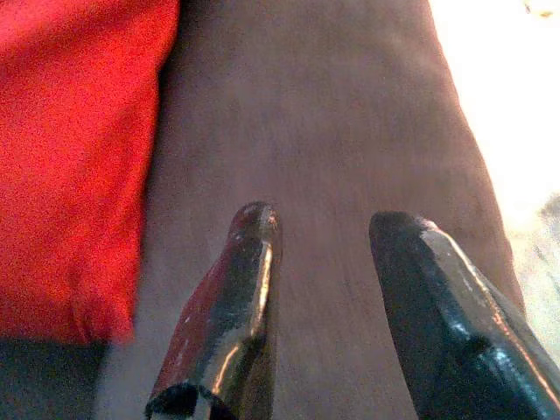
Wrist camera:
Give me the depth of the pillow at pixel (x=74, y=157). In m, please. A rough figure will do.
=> I'd estimate 0.21 meters.
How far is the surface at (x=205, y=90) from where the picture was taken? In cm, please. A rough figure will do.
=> Close to 27 centimeters.
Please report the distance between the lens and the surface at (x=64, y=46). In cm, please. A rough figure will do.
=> 23 centimeters from the camera.
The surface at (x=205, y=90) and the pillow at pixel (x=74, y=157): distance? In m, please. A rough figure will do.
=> approx 0.11 meters
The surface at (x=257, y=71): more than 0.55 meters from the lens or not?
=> no
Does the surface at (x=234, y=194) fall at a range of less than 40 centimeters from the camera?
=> yes
